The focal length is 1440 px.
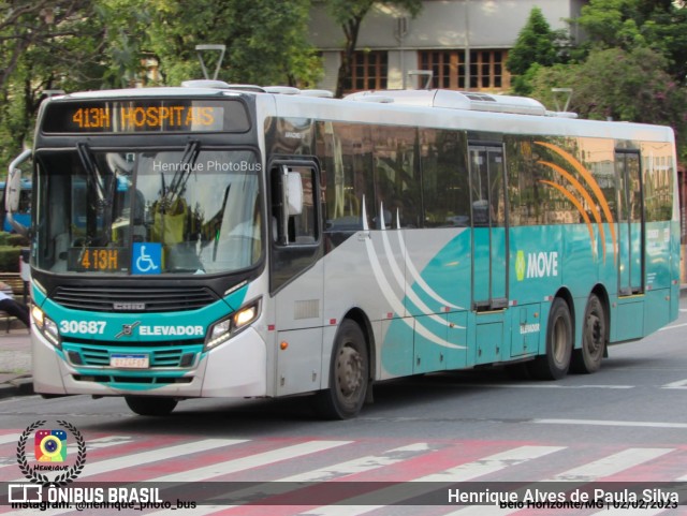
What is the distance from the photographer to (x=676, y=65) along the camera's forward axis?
5181 cm

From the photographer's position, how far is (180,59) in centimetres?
4928

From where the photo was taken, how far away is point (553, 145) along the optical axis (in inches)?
734

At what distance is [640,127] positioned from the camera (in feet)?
69.4

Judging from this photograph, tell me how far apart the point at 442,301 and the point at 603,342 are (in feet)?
15.7

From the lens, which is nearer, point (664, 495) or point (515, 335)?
point (664, 495)

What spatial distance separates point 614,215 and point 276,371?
8754 mm

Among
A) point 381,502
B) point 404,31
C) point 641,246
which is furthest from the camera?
point 404,31

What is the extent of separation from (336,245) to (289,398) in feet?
9.47

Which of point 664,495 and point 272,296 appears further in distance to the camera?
point 272,296

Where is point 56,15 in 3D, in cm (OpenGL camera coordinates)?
(-402, 340, -2012)

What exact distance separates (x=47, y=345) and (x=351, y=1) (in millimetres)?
41853

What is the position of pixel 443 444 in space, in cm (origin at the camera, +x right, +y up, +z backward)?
(85, -158, -1216)

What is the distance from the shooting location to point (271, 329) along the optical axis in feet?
41.5

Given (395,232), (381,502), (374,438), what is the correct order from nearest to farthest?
1. (381,502)
2. (374,438)
3. (395,232)

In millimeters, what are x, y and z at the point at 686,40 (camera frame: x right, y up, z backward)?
(12178, 7738, -51031)

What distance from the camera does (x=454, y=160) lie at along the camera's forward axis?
1625 centimetres

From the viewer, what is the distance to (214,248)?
12.5 m

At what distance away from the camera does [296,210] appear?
12922 millimetres

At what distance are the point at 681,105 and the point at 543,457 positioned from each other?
120 ft

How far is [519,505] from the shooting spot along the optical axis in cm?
924

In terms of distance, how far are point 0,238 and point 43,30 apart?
24747mm

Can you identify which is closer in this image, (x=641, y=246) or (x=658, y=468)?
(x=658, y=468)
